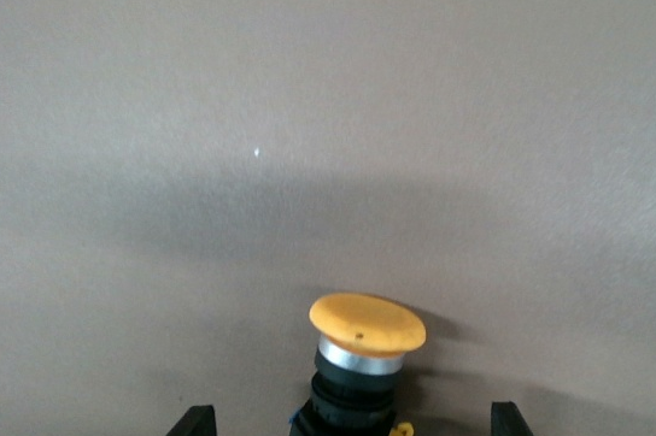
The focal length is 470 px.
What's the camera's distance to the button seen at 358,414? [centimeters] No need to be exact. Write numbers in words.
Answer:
fifteen centimetres
